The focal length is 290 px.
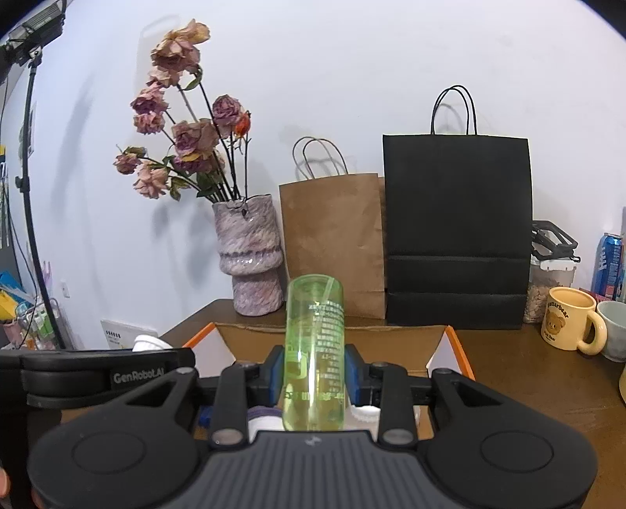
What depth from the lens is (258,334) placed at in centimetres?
40.6

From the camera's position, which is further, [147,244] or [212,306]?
[147,244]

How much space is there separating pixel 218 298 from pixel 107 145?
2.342ft

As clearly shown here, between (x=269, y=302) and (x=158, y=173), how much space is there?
1.157 ft

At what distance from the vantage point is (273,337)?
0.402 meters

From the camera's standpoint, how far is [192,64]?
0.303 metres

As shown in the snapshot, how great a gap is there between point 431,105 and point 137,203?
85.8 cm

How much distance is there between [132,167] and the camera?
1.784 ft

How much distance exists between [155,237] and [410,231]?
72.9cm

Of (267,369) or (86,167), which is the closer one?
(267,369)

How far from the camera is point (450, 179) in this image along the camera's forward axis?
16.14 inches

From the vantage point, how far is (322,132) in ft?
1.798

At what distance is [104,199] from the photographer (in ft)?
2.704

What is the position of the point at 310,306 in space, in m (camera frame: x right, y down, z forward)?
(-0.002, 0.011, 0.139)

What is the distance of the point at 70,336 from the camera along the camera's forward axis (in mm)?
1289

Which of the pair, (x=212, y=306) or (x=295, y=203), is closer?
(x=295, y=203)

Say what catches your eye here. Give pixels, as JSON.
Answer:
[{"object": "blue can", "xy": [609, 265]}, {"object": "yellow bear mug", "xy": [570, 323]}, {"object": "clear green bottle", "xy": [315, 353]}]

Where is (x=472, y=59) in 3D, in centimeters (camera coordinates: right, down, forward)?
(32.0, -45.4, 39.3)
